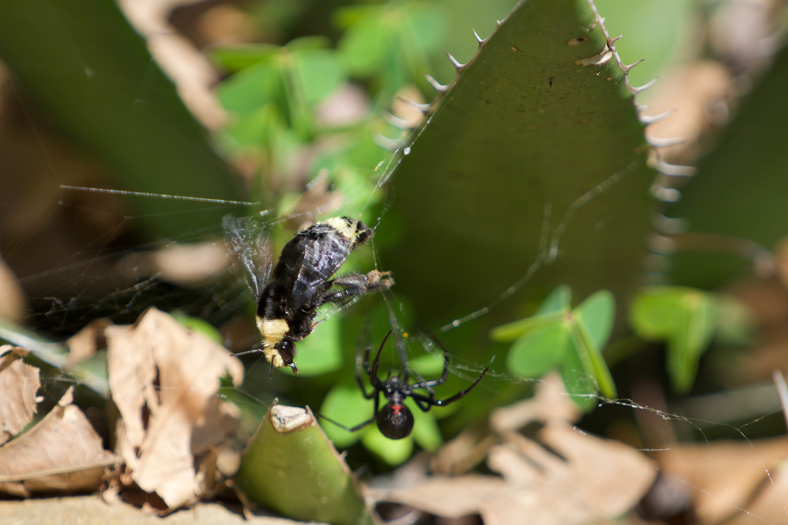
How much distance separates the camera from the bee suspended in web at column 299, row 279 in millimetres?
Answer:
77 mm
Which one is deeper in the image, the green leaf at column 676, row 327 or the dead leaf fragment at column 169, row 403?
Answer:
the green leaf
Is the gap between the camera and pixel column 700, row 448 smaller than 60 mm? (Y/N)
Answer:
N
What's the distance to the black widow spider from the camera position in millimetres?
Answer:
97 mm
Which one is less deep in the scene, pixel column 424, row 363 or pixel column 710, row 238?
Answer:
pixel column 424, row 363
Distance of pixel column 505, row 166 from the lens in millimetres?
Answer:
87 mm
Calculate the distance from the green leaf at column 676, row 327 to the black widow spider at column 398, row 393. Answer in millimetres.
Answer:
54 mm
